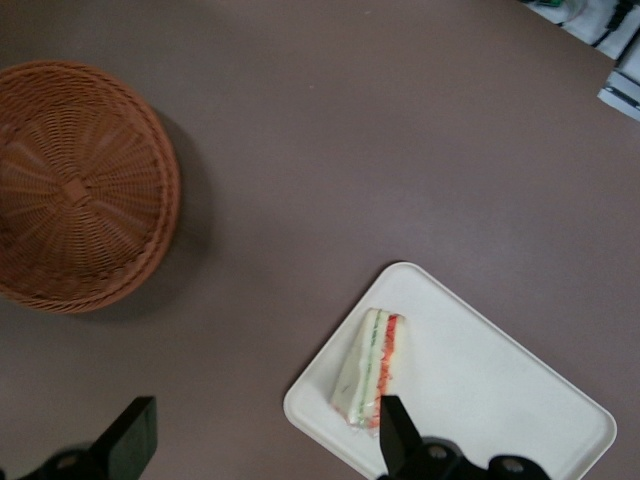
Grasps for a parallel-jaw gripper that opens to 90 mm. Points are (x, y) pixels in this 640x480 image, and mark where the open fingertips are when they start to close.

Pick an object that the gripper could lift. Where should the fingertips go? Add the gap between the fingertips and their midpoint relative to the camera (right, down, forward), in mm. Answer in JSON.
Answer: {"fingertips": [[333, 384], [402, 376]], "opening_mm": 83, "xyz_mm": [55, 163, 465]}

